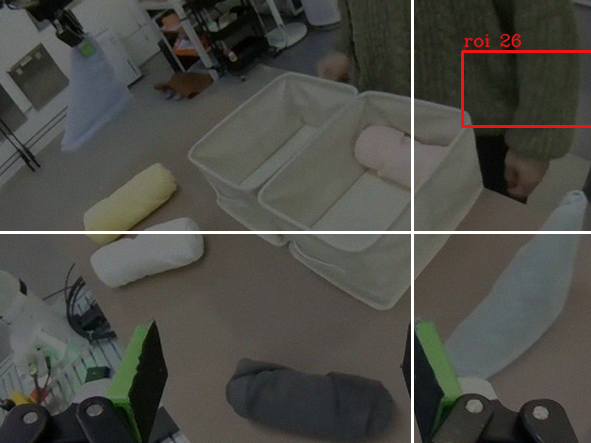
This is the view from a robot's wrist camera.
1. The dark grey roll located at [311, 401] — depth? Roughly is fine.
0.49 meters
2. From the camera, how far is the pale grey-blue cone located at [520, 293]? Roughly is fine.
0.44 meters
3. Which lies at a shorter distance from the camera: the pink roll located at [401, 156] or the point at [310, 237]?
the point at [310, 237]
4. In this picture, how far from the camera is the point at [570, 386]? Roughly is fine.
0.45 meters
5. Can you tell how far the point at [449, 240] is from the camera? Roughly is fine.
0.65 meters
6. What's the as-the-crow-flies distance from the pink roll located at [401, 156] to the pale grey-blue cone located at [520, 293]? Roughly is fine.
0.32 meters
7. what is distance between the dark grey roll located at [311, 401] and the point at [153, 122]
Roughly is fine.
3.21 meters
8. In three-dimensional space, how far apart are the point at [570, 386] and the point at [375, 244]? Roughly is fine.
0.31 meters
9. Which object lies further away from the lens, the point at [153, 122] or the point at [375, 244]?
the point at [153, 122]
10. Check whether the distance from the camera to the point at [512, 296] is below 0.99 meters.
yes
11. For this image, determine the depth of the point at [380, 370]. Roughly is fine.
0.56 meters
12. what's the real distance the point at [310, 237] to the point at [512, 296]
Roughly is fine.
0.27 meters
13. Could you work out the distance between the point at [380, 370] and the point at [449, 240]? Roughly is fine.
0.23 meters
